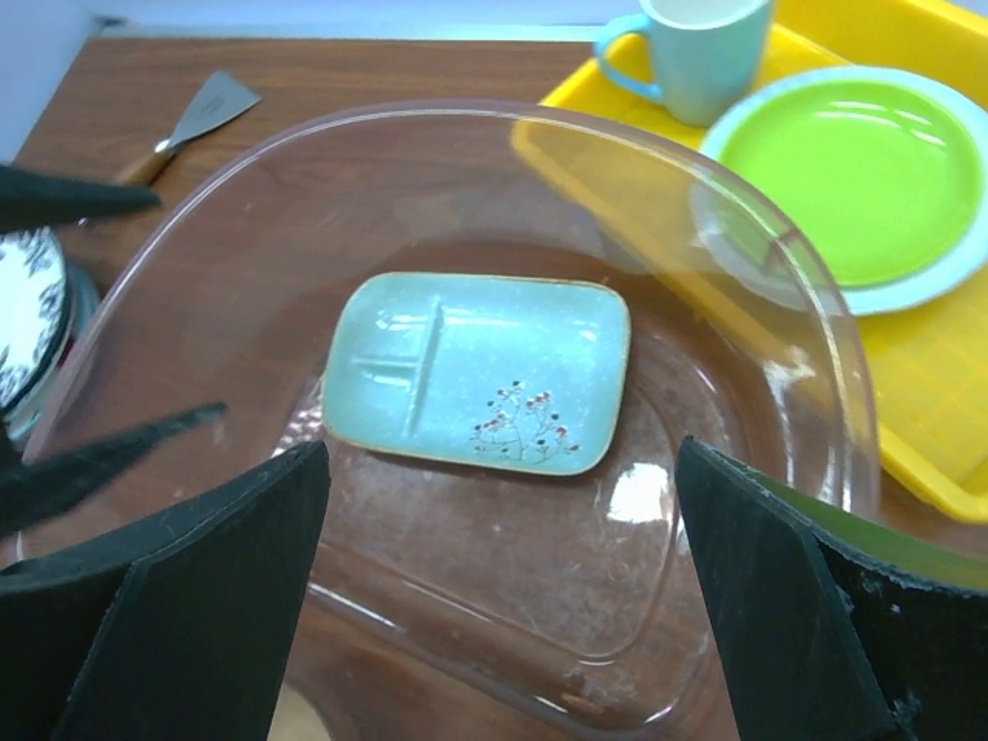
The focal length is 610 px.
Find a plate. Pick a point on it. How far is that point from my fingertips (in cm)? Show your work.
Where the fingertips would meet: pixel (500, 453), depth ~ 14.9 cm
Plate: pixel (491, 371), depth ~ 43.3 cm
Forward = object depth - fingertip depth = 43.3 - 14.9 = 28.4 cm
Right of the fingertips ~ -0.9 cm
Down from the fingertips ~ -2.4 cm
Distance = sqrt(forward**2 + right**2 + down**2) = sqrt(28.4**2 + (-0.9)**2 + (-2.4)**2) = 28.5 cm
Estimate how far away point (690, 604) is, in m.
0.36
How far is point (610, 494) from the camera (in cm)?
39.3
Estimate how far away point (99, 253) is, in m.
0.62
